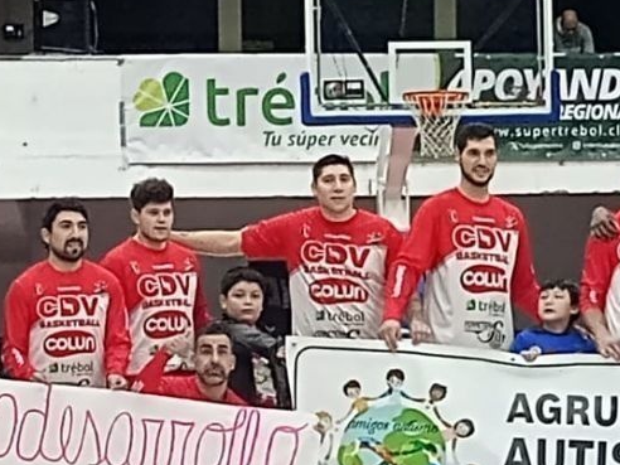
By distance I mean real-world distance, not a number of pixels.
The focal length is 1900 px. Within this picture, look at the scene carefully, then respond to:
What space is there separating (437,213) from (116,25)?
15025 millimetres

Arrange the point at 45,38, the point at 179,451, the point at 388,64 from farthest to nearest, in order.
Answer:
1. the point at 45,38
2. the point at 388,64
3. the point at 179,451

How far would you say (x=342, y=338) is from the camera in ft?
25.2

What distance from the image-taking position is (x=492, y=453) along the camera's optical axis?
7.55 m

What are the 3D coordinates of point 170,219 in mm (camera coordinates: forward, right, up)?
(7805, -571, 51)

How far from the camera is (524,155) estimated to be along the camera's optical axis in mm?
16492

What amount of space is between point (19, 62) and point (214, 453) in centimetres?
922

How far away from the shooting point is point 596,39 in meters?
22.7

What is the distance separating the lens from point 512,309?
26.0 feet

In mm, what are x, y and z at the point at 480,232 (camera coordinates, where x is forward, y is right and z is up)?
(7743, 696, 0)

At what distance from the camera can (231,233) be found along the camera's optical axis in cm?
803

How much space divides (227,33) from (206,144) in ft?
20.5

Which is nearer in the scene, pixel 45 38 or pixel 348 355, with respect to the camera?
pixel 348 355

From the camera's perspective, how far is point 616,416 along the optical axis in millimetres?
7548

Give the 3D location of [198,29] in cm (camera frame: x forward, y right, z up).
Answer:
(2235, -130, 237)

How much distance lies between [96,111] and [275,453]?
358 inches

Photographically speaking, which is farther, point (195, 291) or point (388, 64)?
point (388, 64)

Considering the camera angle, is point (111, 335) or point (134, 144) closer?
point (111, 335)

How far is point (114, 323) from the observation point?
7.49 metres

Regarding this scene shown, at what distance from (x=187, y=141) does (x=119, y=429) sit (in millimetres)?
9011

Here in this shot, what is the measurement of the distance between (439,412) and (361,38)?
7.63 m

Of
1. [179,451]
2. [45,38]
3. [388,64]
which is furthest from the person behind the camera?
[45,38]

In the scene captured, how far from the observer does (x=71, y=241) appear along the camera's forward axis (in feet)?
24.4
